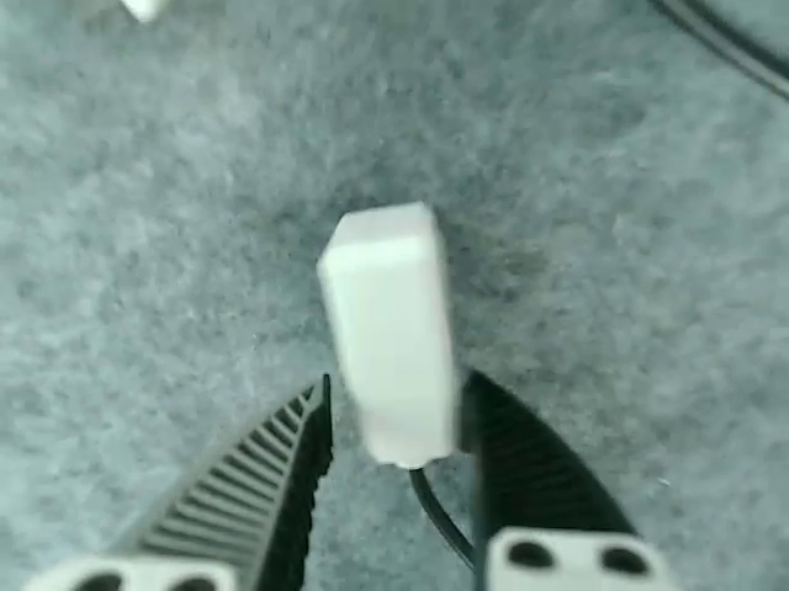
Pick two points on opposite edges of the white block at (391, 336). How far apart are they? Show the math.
Real size ≈ 5.7 cm
Opposite edges: (373, 208), (410, 468)
Size in pixels = √((410 − 373)² + (468 − 208)²) = 263 px
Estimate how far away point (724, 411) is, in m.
0.15
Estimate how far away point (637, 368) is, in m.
0.14
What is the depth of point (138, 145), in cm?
11.9
